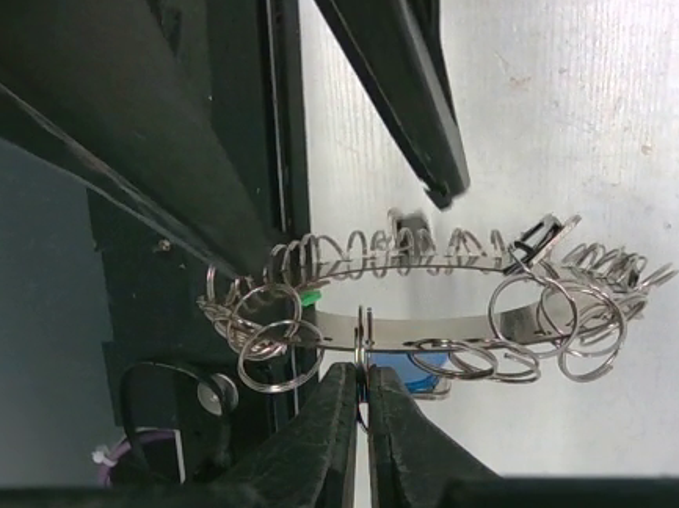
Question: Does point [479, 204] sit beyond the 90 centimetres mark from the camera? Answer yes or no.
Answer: No.

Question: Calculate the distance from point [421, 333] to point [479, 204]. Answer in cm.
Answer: 22.0 centimetres.

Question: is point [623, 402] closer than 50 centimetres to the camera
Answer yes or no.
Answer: Yes.

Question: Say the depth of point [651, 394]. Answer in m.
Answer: 0.346 metres.

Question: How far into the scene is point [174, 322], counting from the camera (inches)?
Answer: 16.9 inches.

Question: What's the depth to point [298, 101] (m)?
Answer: 0.386 metres.

